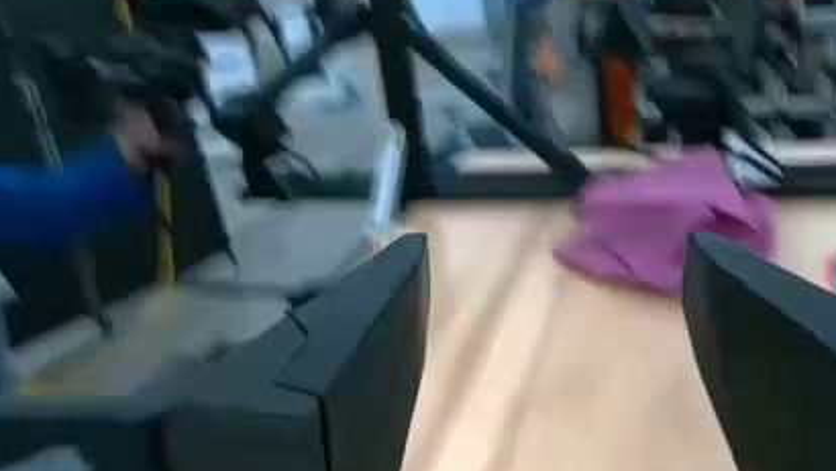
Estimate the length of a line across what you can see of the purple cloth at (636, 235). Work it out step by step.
Actual span: about 21.4 cm
Edges: (556, 258), (767, 200)
Span in pixels = sqrt((767 - 556)^2 + (258 - 200)^2) = 219 px
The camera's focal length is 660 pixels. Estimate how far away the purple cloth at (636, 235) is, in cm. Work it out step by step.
Depth = focal length * actual span / span in pixels = 660 * 21.4 / 219 = 64.5 cm
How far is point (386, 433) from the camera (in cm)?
7.9
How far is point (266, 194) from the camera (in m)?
0.932
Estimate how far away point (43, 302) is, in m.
2.195
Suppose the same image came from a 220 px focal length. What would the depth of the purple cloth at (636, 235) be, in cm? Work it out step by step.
Depth = focal length * actual span / span in pixels = 220 * 21.4 / 219 = 21.5 cm
